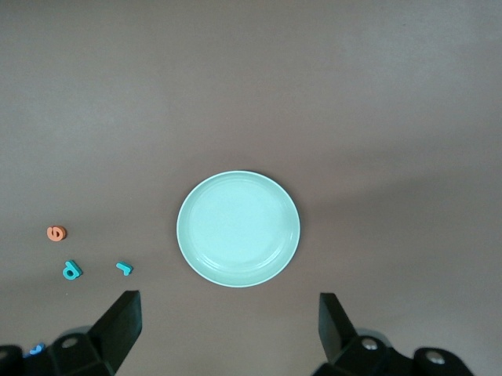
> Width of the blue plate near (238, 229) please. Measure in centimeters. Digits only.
19.8
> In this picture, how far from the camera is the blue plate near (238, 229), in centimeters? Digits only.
51.0
